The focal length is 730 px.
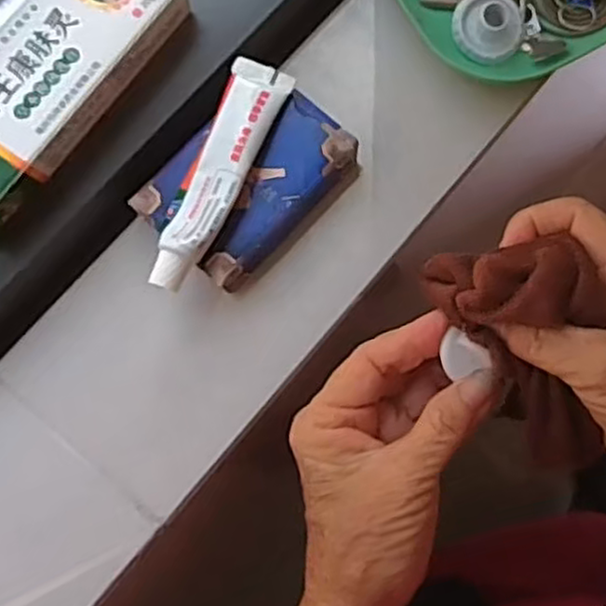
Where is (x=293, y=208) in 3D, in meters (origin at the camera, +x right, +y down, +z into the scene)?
(-0.003, -0.044, 0.338)

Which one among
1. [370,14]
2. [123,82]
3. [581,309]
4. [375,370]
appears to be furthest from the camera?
[370,14]

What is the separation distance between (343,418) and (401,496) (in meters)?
0.04

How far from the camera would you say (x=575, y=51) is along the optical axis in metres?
0.34

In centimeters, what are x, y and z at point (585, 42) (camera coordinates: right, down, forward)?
(14.1, -13.1, 34.1)

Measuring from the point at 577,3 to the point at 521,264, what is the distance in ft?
0.56

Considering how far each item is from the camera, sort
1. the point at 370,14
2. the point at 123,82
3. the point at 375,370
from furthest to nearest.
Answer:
the point at 370,14 → the point at 123,82 → the point at 375,370

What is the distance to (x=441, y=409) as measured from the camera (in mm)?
293

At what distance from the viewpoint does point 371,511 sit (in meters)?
0.29

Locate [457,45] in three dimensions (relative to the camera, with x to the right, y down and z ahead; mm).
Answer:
(77, -130, 352)

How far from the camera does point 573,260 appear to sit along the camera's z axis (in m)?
0.27

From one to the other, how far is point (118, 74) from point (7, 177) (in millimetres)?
64

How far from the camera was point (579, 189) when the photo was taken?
4.530 feet

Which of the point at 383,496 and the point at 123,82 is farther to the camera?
the point at 123,82

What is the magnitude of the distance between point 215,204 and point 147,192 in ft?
0.12

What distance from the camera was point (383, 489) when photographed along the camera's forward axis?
289 millimetres

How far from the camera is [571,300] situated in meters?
0.26

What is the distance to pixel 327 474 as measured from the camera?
0.30m

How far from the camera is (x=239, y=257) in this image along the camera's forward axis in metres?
0.34

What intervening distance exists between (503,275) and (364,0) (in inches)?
9.00

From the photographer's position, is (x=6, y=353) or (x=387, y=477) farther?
(x=6, y=353)

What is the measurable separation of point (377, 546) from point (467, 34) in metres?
0.24

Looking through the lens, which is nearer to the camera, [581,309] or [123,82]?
[581,309]
